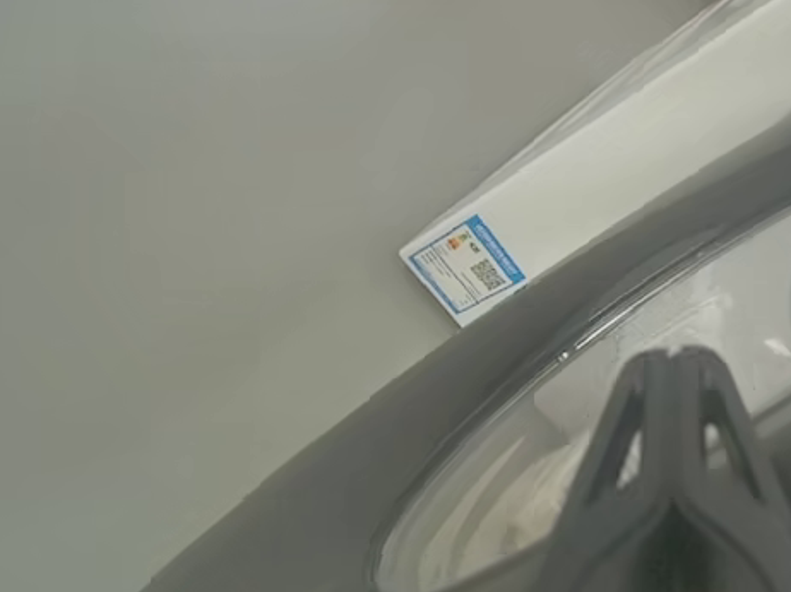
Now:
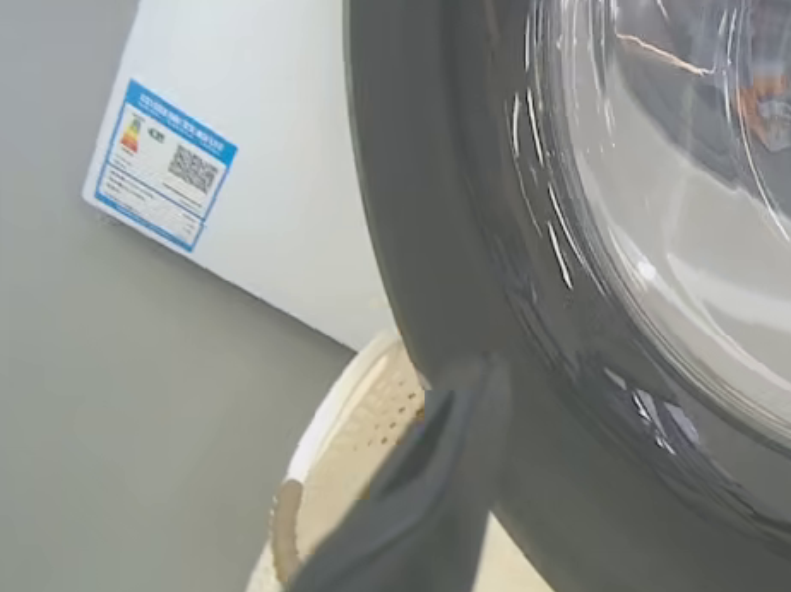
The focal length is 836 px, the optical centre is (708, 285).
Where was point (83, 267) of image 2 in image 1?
[373, 317]
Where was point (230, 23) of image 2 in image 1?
[547, 223]
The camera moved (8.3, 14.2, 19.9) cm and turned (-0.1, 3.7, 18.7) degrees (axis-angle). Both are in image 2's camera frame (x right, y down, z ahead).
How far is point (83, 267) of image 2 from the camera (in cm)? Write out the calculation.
In image 1: (373, 317)
Lens distortion: too large to triangulate
Estimated depth ≈ 52.7 cm
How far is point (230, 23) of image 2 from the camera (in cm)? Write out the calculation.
In image 1: (547, 223)
Lens distortion: too large to triangulate
Estimated depth ≈ 44.1 cm
